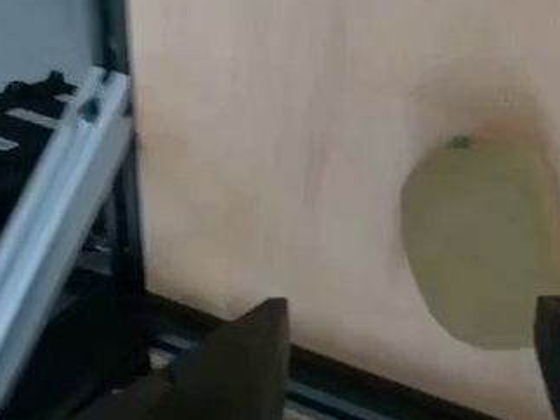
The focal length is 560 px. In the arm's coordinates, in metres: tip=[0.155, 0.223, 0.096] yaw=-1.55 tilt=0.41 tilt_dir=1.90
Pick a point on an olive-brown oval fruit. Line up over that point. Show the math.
Olive-brown oval fruit: pixel (482, 238)
Where the gripper would land: (476, 195)
Gap right in the picture ≈ 0.005 m
Gap up in the picture ≈ -0.011 m
Picture right, in the arm's axes = (cos(yaw), sin(yaw)) = (cos(-1.55), sin(-1.55)) = (0.021, -1.000)
Picture up, in the arm's axes = (-sin(yaw), cos(yaw)) = (1.000, 0.021)
Move = gap right × picture right + gap up × picture up = 0.005 × (0.021, -1.000) + (-0.011) × (1.000, 0.021) = (-0.011, -0.005) m
Goal = tip + move = (0.155, 0.223) + (-0.011, -0.005) = (0.144, 0.218) m
Distance to move = √((-0.011)² + (-0.005)²) = 0.012 m
Lined up to begin with (within 0.02 m)? 0.012 < 0.02, so yes
